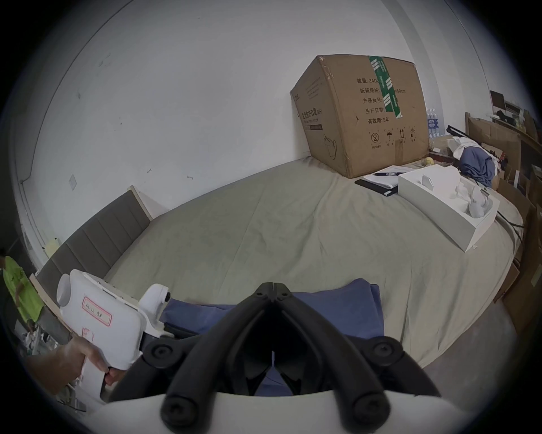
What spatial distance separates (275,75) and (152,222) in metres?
1.52

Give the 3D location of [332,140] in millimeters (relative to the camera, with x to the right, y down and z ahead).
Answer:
(269, -334, 614)

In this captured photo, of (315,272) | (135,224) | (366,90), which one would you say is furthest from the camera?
(135,224)

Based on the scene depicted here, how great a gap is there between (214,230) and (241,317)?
1.770 ft

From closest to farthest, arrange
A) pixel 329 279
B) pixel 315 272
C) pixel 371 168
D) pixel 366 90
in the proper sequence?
1. pixel 329 279
2. pixel 315 272
3. pixel 366 90
4. pixel 371 168

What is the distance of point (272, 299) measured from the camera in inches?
3.40

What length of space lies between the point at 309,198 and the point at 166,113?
1.21 metres

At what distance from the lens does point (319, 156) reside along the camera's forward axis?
91.2 cm

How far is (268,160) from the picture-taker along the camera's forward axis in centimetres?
112.4

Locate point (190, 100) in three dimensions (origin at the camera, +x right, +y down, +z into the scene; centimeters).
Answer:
(-57.6, -83.2, 85.6)

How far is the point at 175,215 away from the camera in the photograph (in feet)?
3.24

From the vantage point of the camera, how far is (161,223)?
38.89 inches

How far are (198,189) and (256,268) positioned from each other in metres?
1.06

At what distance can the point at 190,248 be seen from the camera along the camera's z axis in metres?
0.52

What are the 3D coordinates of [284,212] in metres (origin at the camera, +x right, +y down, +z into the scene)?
(0.043, -0.014, 0.516)

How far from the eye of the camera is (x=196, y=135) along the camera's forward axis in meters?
0.99

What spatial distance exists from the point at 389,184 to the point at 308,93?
571 mm

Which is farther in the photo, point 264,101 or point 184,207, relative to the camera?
point 184,207

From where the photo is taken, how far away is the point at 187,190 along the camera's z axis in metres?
1.19

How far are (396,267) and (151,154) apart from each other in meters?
1.55

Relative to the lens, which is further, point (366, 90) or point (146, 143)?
point (146, 143)

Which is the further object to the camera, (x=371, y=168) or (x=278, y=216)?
(x=371, y=168)

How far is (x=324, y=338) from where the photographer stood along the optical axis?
0.169 feet
